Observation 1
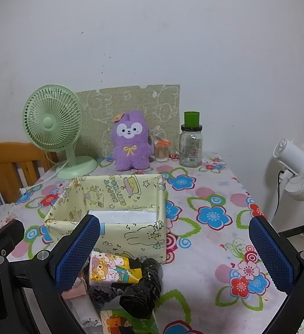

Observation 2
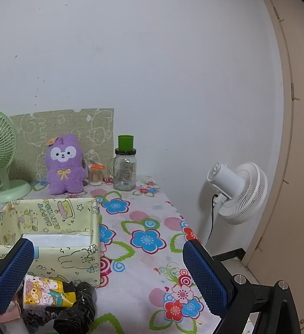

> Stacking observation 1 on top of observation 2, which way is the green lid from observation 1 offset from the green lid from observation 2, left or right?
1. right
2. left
1
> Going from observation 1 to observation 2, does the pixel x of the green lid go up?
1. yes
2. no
2
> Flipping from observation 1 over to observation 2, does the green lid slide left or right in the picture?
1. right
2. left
2
